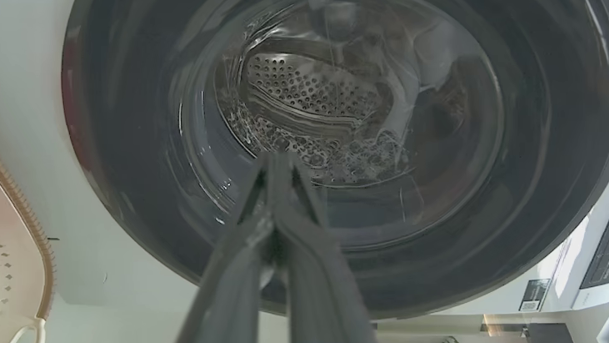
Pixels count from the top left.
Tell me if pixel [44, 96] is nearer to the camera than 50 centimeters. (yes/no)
Yes.
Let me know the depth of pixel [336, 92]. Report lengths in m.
0.407
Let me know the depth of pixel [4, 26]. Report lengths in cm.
34.2
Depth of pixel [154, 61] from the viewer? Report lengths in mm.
344
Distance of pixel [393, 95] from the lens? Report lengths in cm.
39.8
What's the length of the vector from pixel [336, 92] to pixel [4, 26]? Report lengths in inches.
12.5
